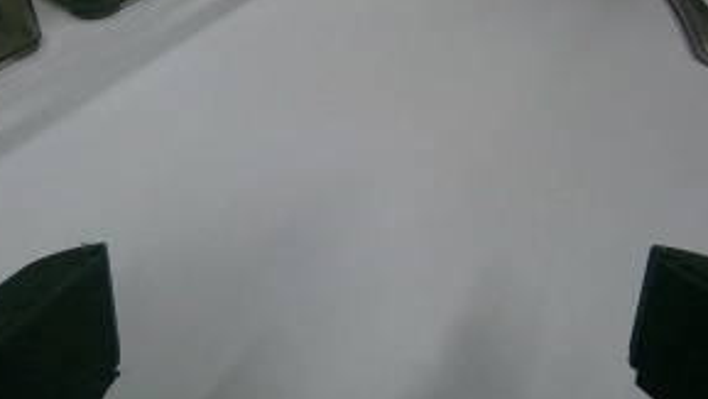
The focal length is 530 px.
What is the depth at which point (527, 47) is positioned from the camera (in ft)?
0.78

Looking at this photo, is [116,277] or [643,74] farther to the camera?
[643,74]

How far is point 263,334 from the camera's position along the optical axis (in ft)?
0.43

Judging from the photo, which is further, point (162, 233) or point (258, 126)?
point (258, 126)

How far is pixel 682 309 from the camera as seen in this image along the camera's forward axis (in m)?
0.08

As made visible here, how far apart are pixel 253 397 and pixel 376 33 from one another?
6.29 inches

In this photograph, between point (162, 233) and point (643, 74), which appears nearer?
point (162, 233)

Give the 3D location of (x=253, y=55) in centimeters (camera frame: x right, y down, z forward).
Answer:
(-3.8, -5.5, 20.2)

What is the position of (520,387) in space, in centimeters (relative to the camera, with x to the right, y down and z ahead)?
(4.2, 4.8, 13.4)

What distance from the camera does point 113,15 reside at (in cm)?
20.2

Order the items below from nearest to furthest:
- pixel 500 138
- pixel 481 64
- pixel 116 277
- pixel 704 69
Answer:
pixel 116 277, pixel 500 138, pixel 481 64, pixel 704 69

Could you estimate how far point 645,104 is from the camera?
0.741 feet

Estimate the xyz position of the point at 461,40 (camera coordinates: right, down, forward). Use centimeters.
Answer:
(4.6, -6.8, 23.3)

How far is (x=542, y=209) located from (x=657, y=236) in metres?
0.04

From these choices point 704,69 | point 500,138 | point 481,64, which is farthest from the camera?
point 704,69

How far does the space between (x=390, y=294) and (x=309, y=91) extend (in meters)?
0.09

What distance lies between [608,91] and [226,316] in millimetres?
183

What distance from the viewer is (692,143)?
0.21 meters

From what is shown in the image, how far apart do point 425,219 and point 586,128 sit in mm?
87

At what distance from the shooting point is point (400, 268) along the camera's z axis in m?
0.15

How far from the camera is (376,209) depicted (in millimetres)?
164

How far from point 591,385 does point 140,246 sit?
0.12 m

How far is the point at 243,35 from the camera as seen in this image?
0.685 feet
